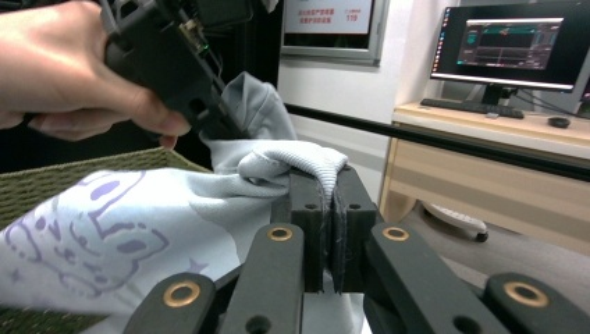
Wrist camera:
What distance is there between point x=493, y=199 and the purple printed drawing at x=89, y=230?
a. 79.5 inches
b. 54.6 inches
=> b. 54.6 inches
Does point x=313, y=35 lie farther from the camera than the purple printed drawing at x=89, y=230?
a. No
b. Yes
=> b. Yes
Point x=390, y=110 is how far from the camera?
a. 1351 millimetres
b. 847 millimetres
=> a. 1351 millimetres
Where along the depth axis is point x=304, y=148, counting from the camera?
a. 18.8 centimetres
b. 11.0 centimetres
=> b. 11.0 centimetres
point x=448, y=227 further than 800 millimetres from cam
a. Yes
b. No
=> a. Yes
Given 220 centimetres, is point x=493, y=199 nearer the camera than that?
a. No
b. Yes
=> b. Yes
